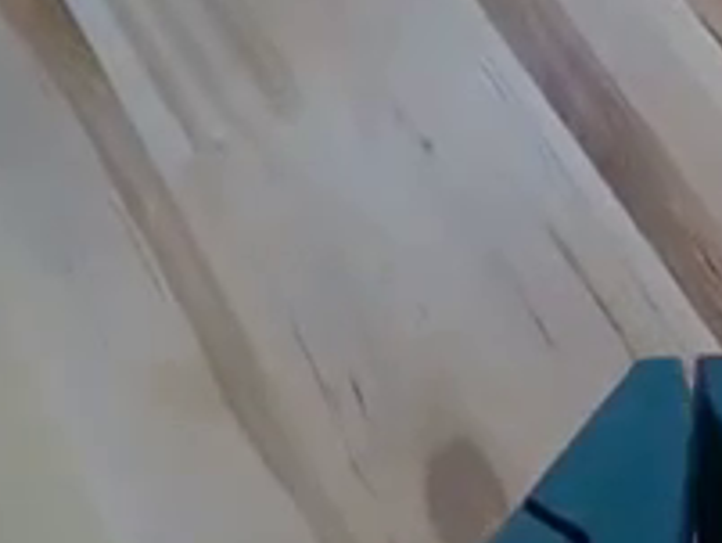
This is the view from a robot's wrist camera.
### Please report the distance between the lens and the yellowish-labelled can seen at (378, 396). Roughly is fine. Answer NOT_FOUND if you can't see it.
NOT_FOUND

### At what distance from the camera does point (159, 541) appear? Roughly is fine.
26 cm.

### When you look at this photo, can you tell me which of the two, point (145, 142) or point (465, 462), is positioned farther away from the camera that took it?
Point (145, 142).

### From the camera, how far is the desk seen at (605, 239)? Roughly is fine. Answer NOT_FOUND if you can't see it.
27 cm.

